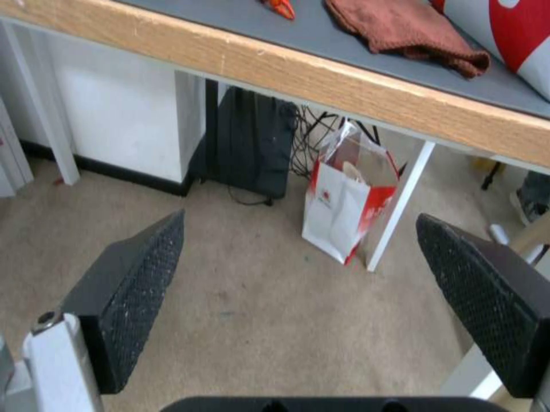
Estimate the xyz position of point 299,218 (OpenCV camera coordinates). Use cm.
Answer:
(11.0, 2.7, 124.5)

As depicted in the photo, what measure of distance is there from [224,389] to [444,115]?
82.3 centimetres

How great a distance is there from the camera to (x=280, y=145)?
1374 millimetres

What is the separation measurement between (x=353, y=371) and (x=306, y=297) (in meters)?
0.247

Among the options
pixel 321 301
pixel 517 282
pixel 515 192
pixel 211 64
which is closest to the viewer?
pixel 517 282

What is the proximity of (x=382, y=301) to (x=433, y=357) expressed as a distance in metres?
0.210

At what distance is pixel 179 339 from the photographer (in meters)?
0.901

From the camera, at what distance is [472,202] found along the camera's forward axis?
5.025ft

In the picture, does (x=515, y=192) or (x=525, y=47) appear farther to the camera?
(x=515, y=192)

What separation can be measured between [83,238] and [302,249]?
32.81 inches

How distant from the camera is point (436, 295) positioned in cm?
110.7

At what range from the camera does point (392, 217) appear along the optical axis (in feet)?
3.353

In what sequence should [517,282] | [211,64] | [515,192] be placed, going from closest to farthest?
[517,282] → [211,64] → [515,192]

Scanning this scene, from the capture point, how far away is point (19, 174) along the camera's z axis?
1103 millimetres

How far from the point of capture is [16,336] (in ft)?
2.608

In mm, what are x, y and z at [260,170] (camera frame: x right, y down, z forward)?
(-66, -135, 1243)

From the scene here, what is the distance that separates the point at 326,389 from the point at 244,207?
64.0 cm

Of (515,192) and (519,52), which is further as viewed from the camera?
(515,192)

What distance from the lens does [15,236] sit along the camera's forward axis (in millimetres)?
992

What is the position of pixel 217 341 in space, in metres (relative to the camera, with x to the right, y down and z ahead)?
(-0.187, 0.321, 0.917)

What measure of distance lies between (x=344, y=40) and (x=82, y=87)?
1.110m

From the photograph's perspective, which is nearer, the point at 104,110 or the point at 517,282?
the point at 517,282

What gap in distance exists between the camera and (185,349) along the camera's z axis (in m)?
0.885
